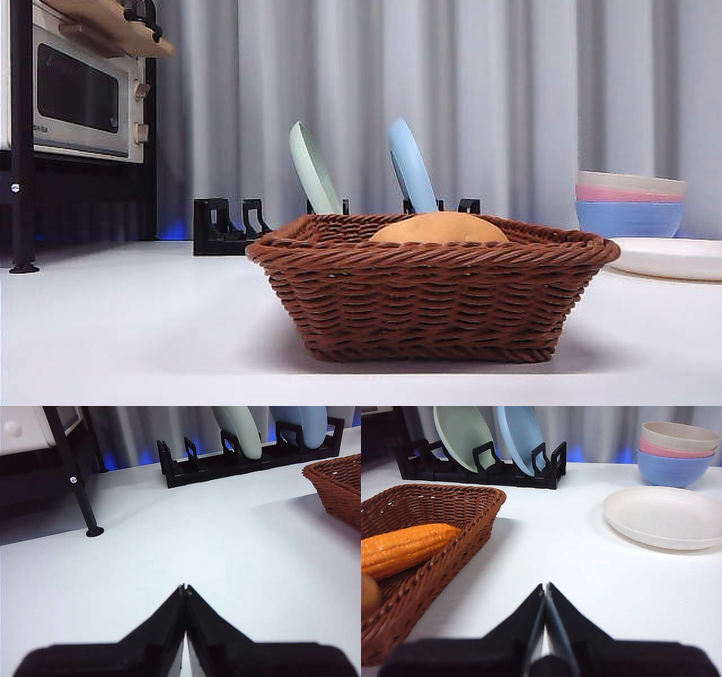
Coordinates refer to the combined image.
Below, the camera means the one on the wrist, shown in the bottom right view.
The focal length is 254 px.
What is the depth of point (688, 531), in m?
0.388
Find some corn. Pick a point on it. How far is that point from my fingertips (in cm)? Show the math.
Where the fingertips would meet: pixel (548, 601), depth ≈ 12.3 cm
Corn: pixel (403, 548), depth ≈ 28.5 cm
Forward = object depth - fingertip depth = 28.5 - 12.3 = 16.2 cm
Right of the fingertips ≈ -16.0 cm
Down from the fingertips ≈ -2.0 cm
Straight-line distance = √(forward² + right² + down²) = √(16.2² + (-16.0)² + (-2.0)²) = 22.9 cm
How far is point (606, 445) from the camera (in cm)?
72.3
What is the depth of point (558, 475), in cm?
61.2
